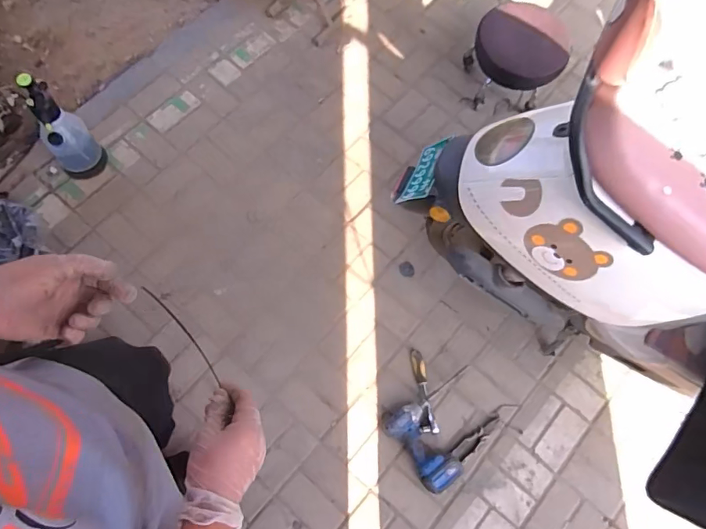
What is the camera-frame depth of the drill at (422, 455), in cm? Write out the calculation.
Edges: (394, 406), (451, 485)
Actual span across the view: about 27.6 cm
Apparent span = sqrt((451 - 394)^2 + (485 - 406)^2) = 97 px
Focal length: about 450 px
Distance from the camera = focal length * actual span / apparent span = 450 * 27.6 / 97 = 128.0 cm
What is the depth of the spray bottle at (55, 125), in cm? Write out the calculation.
Edges: (17, 74), (96, 176)
Actual span across the view: about 38.6 cm
Apparent span = sqrt((96 - 17)^2 + (176 - 74)^2) = 129 px
Distance from the camera = focal length * actual span / apparent span = 450 * 38.6 / 129 = 134.7 cm
